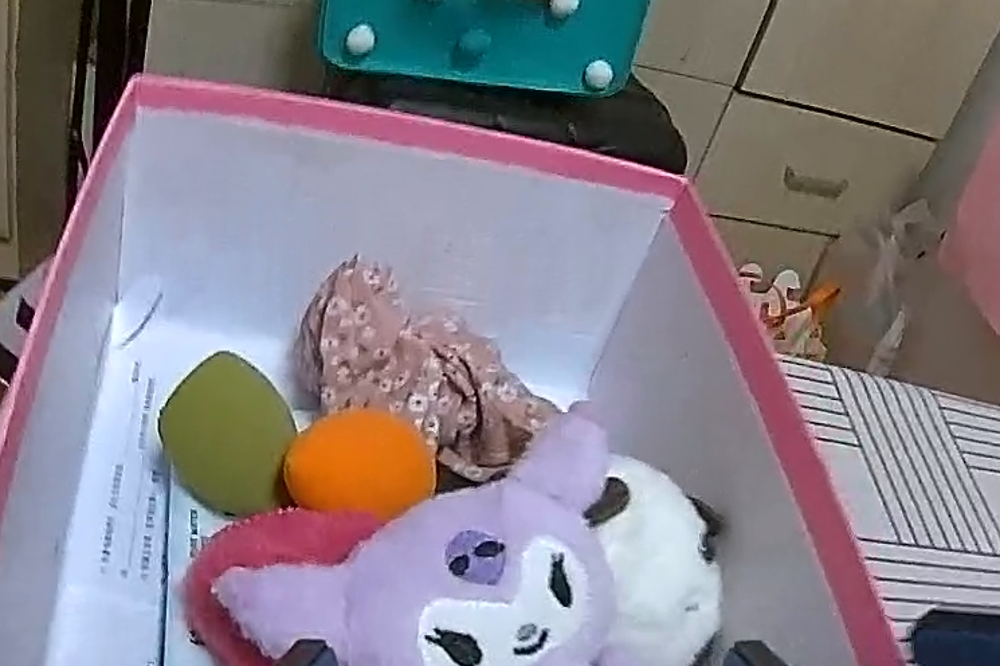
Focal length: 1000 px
Do you think the orange ball is too wide for the gripper fingers if they open to 0.08 m? No
If the green sponge is your reference, is the pink box @ (682,189) up or down in this image? Up
Which way, left or right, should the white plush be dragged across the image to reach the purple plush doll? Left
Which horizontal direction in the frame leads the white plush to the green sponge? Left
Assuming the purple plush doll stays put, should the green sponge be carried down or up in the picture to reach it? Down
As seen in the frame, should the floral scrunchie be carried up or down to reach the pink box @ (682,189)? Up
depth relative to the camera, the purple plush doll vs the pink box @ (682,189): farther or closer? Closer
